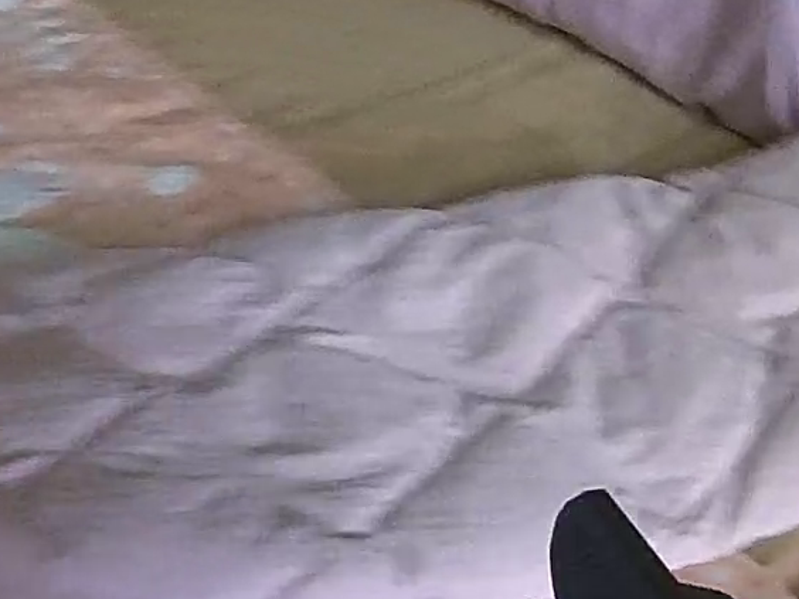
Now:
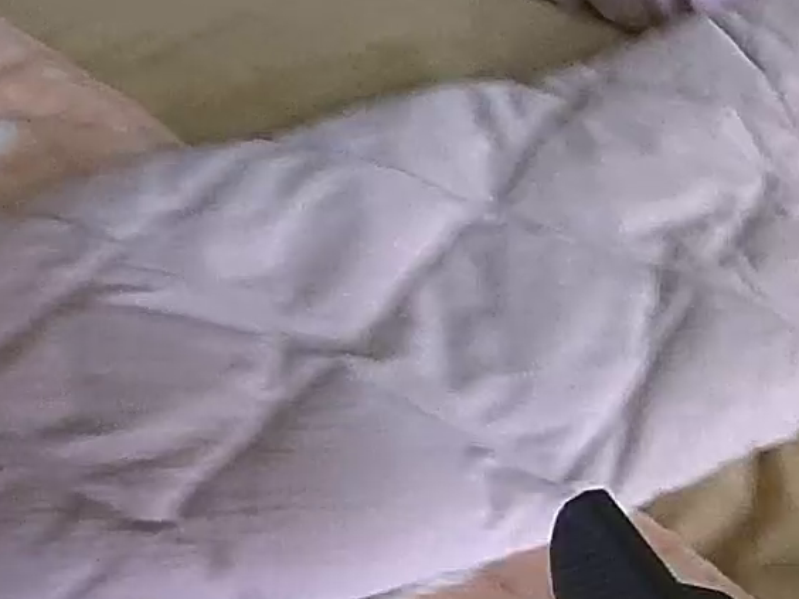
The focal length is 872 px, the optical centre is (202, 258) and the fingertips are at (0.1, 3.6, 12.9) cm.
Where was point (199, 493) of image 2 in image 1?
[393, 511]
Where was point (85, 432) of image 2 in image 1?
[290, 452]
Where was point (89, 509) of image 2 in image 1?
[296, 518]
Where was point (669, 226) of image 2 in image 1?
[779, 316]
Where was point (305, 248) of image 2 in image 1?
[478, 310]
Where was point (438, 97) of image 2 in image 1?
[590, 186]
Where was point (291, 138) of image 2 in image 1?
[460, 210]
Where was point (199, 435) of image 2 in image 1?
[389, 462]
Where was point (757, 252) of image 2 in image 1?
out of view
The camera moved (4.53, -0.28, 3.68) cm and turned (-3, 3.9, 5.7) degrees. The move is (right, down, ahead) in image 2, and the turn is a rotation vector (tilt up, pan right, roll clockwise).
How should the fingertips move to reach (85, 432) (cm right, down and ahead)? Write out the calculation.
Match in image 1: (290, 452)
Lens distortion: small
With the camera's turn undone = (290, 452) rotated by (3, -3.9, -5.7) degrees = (246, 397)
Shift in x = 246 − 85 = 161 px
Pixels from centre = 246 − 202 = 44 px
Depth = (focal length × move right − pixels from centre × move ahead) ÷ shift = (872 × 4.53 − 44 × 3.68) ÷ 161 = (3950.16 − 161.92) ÷ 161 = 3788.24 ÷ 161 = 23.5 cm
Right of the camera = (x − centre x) × depth ÷ focal length = (85 − 202) × 23.5 ÷ 872 = -3.2 cm
Down from the camera = (y − centre y) × depth ÷ focal length = (432 − 258) × 23.5 ÷ 872 = 4.7 cm
From the fingertips = (right, down, depth) − fingertips = (-3.2, 4.7, 23.5) − (0.1, 3.6, 12.9) = (-3.3, 1.1, 10.6) cm
Would the fingertips close on that exact spot? no
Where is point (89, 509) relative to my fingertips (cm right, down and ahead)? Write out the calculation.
Match in image 1: (296, 518)
Lens distortion: small
With the camera's turn undone = (296, 518) rotated by (3, -3.9, -5.7) degrees = (258, 460)
Shift in x = 258 − 89 = 169 px
Pixels from centre = 258 − 202 = 56 px
Depth = (focal length × move right − pixels from centre × move ahead) ÷ shift = (872 × 4.53 − 56 × 3.68) ÷ 169 = (3950.16 − 206.08) ÷ 169 = 3744.08 ÷ 169 = 22.2 cm
Right of the camera ≈ -3.0 cm
Down from the camera ≈ 6.6 cm
From the fingertips = (right, down, depth) − fingertips = (-3.0, 6.6, 22.2) − (0.1, 3.6, 12.9) = (-3.1, 3.0, 9.3) cm
Would the fingertips close on that exact spot? no
